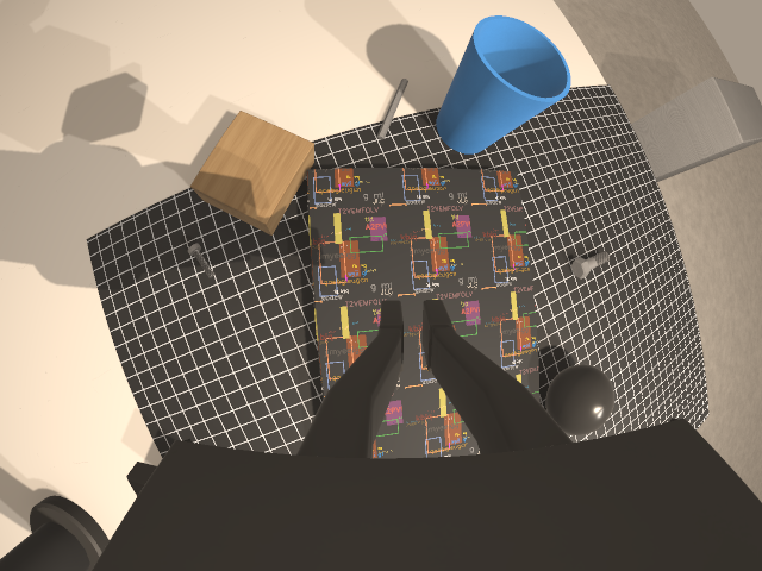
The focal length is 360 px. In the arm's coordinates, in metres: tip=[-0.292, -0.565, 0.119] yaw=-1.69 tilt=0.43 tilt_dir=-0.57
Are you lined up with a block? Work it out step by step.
Block: at (255, 171)
Spot straight below the gripper: (375, 319)
Offset right in the image ≈ -0.079 m
Offset up in the image ≈ 0.092 m
Image right, in the arm's axes = (cos(yaw), sin(yaw)) = (cos(-1.69), sin(-1.69)) = (-0.119, -0.993)
Image up, in the arm's axes = (-sin(yaw), cos(yaw)) = (0.993, -0.119)
Move = offset right × image right + offset up × image up = -0.079 × (-0.119, -0.993) + 0.092 × (0.993, -0.119) = (0.101, 0.067) m
Target = tip + move = (-0.292, -0.565) + (0.101, 0.067) = (-0.191, -0.498) m
Distance to move = √(0.101² + 0.067²) = 0.121 m
Lined up (within 0.02 m)? 0.121 ≥ 0.02, so no
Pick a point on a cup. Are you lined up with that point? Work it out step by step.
Cup: at (491, 98)
Spot straight below the gripper: (375, 319)
Offset right in the image ≈ 0.058 m
Offset up in the image ≈ 0.129 m
Image right, in the arm's axes = (cos(yaw), sin(yaw)) = (cos(-1.69), sin(-1.69)) = (-0.119, -0.993)
Image up, in the arm's axes = (-sin(yaw), cos(yaw)) = (0.993, -0.119)
Move = offset right × image right + offset up × image up = 0.058 × (-0.119, -0.993) + 0.129 × (0.993, -0.119) = (0.121, -0.073) m
Target = tip + move = (-0.292, -0.565) + (0.121, -0.073) = (-0.171, -0.638) m
Distance to move = √(0.121² + (-0.073)²) = 0.141 m
Lined up (within 0.02 m)? 0.141 ≥ 0.02, so no
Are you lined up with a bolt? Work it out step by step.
Bolt: at (203, 262)
Spot straight below the gripper: (375, 319)
Offset right in the image ≈ -0.117 m
Offset up in the image ≈ 0.038 m
Image right, in the arm's axes = (cos(yaw), sin(yaw)) = (cos(-1.69), sin(-1.69)) = (-0.119, -0.993)
Image up, in the arm's axes = (-sin(yaw), cos(yaw)) = (0.993, -0.119)
Move = offset right × image right + offset up × image up = -0.117 × (-0.119, -0.993) + 0.038 × (0.993, -0.119) = (0.052, 0.112) m
Target = tip + move = (-0.292, -0.565) + (0.052, 0.112) = (-0.240, -0.453) m
Distance to move = √(0.052² + 0.112²) = 0.123 m
Lined up (within 0.02 m)? 0.123 ≥ 0.02, so no
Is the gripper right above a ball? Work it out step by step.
Ball: at (580, 399)
Spot straight below the gripper: (375, 319)
Offset right in the image ≈ 0.141 m
Offset up in the image ≈ -0.061 m
Image right, in the arm's axes = (cos(yaw), sin(yaw)) = (cos(-1.69), sin(-1.69)) = (-0.119, -0.993)
Image up, in the arm's axes = (-sin(yaw), cos(yaw)) = (0.993, -0.119)
Move = offset right × image right + offset up × image up = 0.141 × (-0.119, -0.993) + (-0.061) × (0.993, -0.119) = (-0.077, -0.133) m
Target = tip + move = (-0.292, -0.565) + (-0.077, -0.133) = (-0.369, -0.698) m
Distance to move = √((-0.077)² + (-0.133)²) = 0.154 m
Lined up (within 0.02 m)? 0.154 ≥ 0.02, so no
